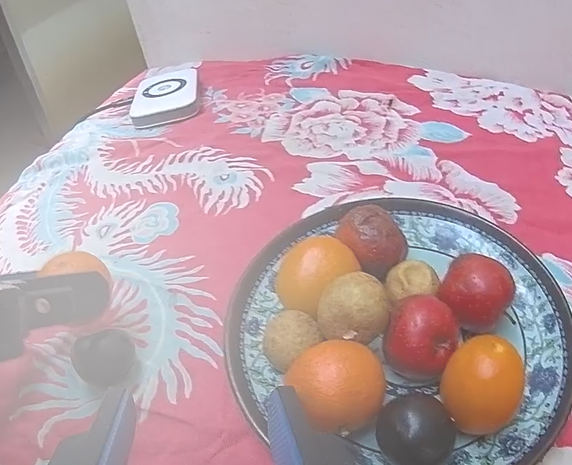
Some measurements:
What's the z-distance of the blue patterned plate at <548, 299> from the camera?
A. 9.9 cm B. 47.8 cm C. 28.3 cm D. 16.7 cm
D.
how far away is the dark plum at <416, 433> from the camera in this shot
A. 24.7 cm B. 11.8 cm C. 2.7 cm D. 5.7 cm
B.
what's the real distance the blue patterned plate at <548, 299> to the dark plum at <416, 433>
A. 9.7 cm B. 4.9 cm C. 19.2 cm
A.
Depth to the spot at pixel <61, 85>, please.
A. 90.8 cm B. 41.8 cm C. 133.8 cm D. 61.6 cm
C.
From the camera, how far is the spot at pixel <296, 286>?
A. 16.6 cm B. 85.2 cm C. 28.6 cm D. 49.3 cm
A.
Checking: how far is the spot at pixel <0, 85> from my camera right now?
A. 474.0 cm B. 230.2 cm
B.
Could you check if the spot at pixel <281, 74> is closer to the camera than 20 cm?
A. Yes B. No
B.
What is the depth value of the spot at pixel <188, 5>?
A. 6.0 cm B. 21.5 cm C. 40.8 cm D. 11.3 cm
C.
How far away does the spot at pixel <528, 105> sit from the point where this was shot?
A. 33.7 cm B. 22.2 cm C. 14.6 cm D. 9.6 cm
A.
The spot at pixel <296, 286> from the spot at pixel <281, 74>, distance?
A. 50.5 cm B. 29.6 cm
B.
